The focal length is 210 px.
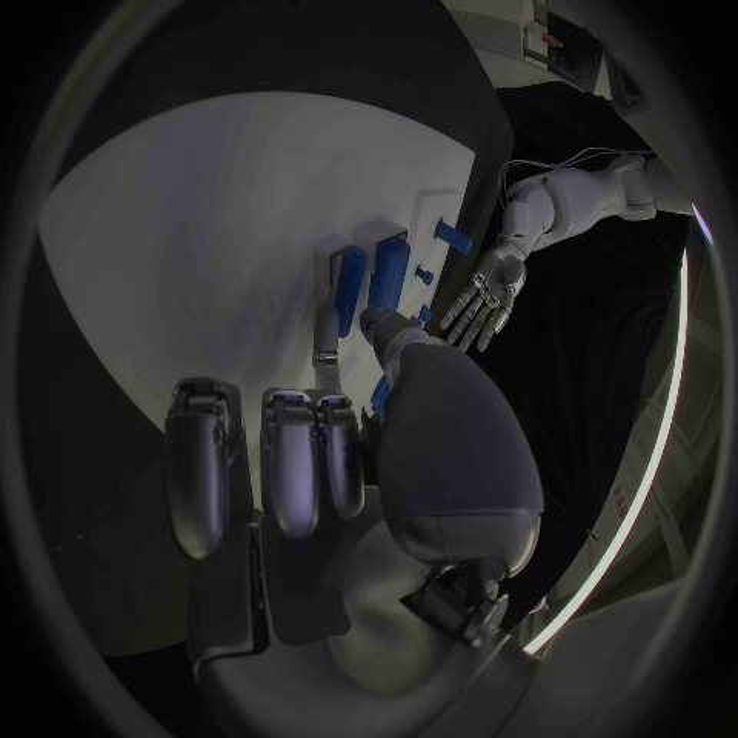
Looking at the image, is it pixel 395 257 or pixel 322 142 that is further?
pixel 395 257

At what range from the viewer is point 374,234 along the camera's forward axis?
0.424 ft

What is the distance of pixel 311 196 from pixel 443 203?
0.191 meters

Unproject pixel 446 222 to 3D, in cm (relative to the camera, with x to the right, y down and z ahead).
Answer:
(11.2, -16.0, 24.3)

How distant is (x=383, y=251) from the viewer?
0.127 metres

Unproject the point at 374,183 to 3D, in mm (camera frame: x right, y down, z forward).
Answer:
(7, -98, 116)

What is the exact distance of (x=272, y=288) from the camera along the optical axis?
0.101m

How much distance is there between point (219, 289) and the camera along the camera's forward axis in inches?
3.02

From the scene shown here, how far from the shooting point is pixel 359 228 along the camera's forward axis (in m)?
0.128

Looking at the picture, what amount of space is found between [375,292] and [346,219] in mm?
47

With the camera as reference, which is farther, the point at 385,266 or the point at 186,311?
the point at 385,266

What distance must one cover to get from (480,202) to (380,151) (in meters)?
0.395

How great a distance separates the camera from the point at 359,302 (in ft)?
0.515

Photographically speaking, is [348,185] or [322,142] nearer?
[322,142]

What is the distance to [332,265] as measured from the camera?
0.111 meters

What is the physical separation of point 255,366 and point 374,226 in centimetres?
11.2

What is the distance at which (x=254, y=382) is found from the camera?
121 millimetres

